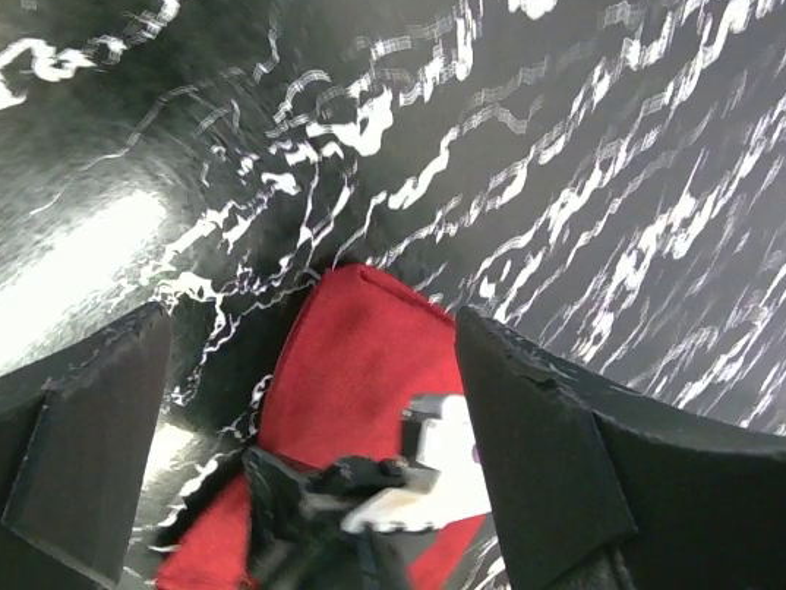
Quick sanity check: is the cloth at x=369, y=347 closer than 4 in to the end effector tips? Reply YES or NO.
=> NO
